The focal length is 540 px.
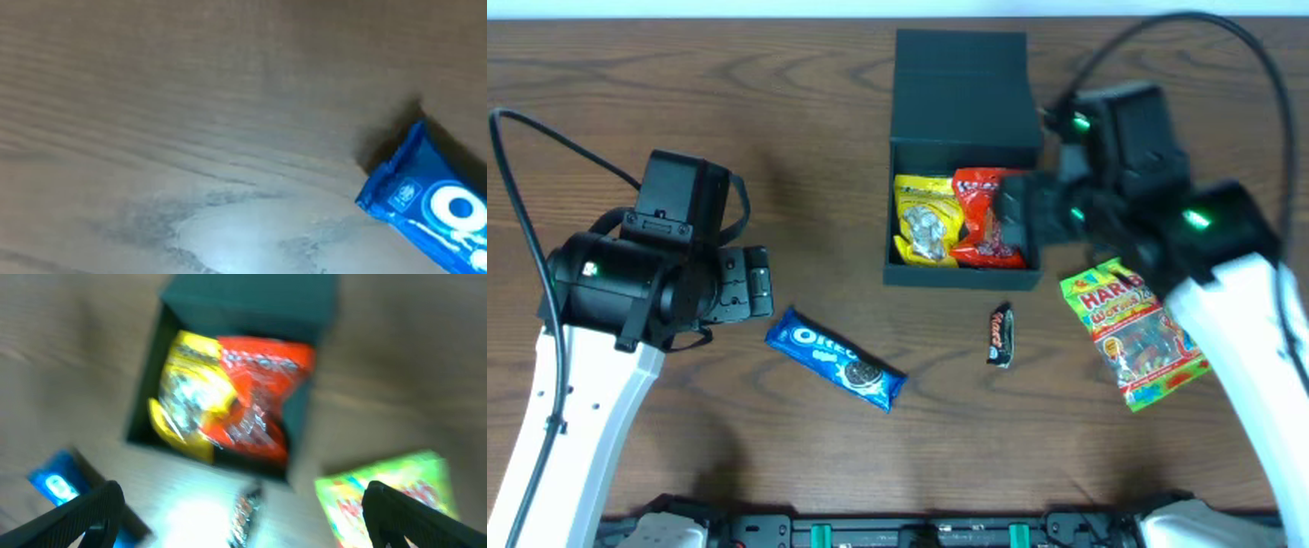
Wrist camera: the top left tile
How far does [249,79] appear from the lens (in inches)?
12.04

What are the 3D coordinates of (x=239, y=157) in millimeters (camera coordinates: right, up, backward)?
(-1, -12, -310)

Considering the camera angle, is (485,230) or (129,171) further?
(129,171)

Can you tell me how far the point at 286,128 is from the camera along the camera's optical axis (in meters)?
0.305

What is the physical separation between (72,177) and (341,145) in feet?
0.522

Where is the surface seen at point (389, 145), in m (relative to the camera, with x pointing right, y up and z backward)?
(0.082, -0.005, -0.298)

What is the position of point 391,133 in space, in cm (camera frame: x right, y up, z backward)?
(8.4, 0.2, -29.8)

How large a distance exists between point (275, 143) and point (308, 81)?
0.129 feet

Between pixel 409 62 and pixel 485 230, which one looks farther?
pixel 409 62

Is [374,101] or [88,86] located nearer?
[374,101]

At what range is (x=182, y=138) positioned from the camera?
1.030 ft

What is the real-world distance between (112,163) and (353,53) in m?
0.153

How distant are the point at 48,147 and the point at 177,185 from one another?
8.0 cm

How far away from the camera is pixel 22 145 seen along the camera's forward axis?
327 mm

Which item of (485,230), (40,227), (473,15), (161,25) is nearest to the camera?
(485,230)

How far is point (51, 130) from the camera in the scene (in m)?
0.324

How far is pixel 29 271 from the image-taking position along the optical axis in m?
0.334

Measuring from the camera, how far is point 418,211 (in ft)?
0.859

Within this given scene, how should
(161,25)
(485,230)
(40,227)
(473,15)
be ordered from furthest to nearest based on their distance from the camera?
(40,227), (161,25), (473,15), (485,230)

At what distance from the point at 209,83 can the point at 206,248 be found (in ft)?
0.317

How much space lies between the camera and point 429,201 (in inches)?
10.25

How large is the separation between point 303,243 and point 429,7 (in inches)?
5.93

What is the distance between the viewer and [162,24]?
0.310 m
